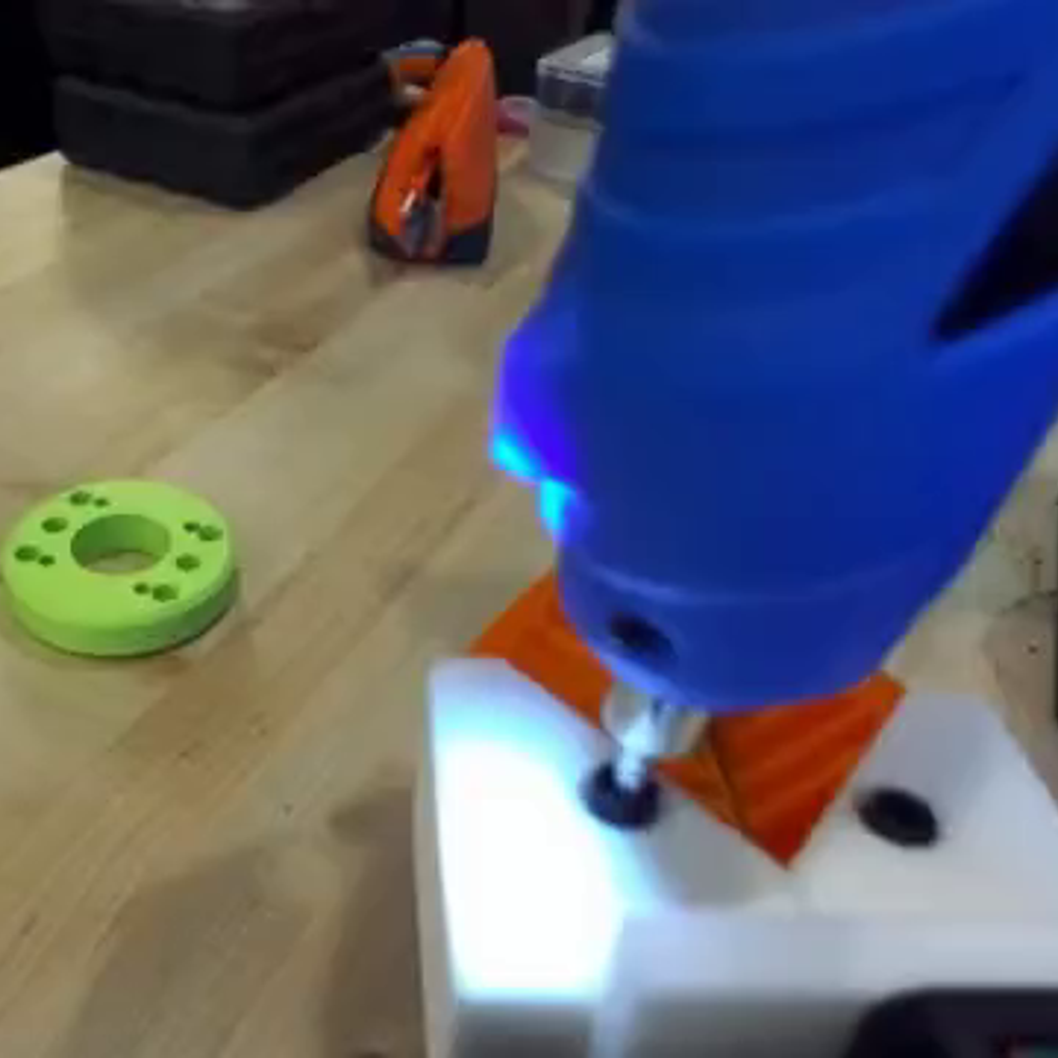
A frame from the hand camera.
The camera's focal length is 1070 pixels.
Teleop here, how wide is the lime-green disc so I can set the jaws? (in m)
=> 0.086 m.
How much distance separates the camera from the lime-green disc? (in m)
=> 0.432 m.
